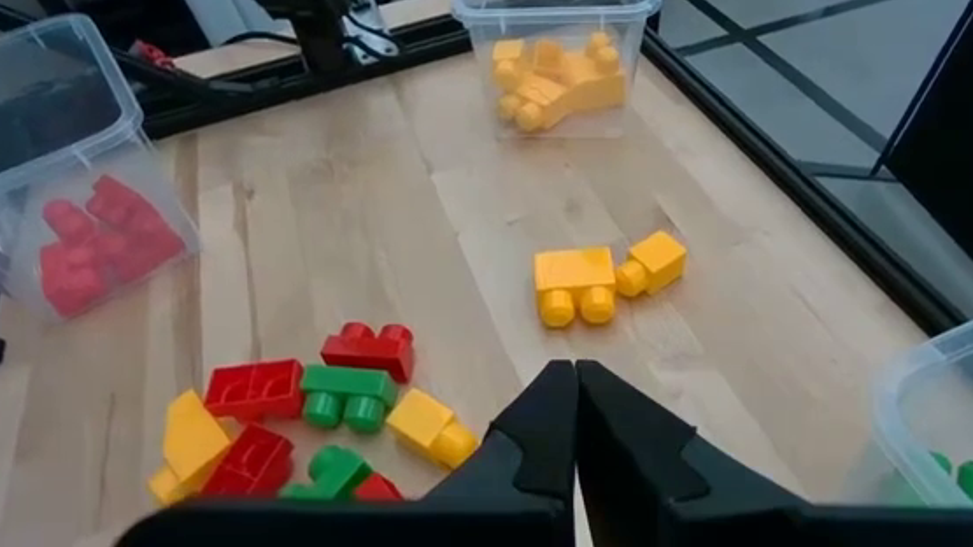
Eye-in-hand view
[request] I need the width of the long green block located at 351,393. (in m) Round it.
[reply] approximately 0.04 m
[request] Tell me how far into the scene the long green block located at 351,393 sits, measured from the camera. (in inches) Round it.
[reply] approximately 16 in
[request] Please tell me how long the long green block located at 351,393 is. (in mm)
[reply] approximately 61 mm
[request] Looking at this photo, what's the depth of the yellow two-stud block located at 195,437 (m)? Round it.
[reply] approximately 0.39 m
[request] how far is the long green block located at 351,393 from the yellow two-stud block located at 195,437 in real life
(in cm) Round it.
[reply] approximately 11 cm
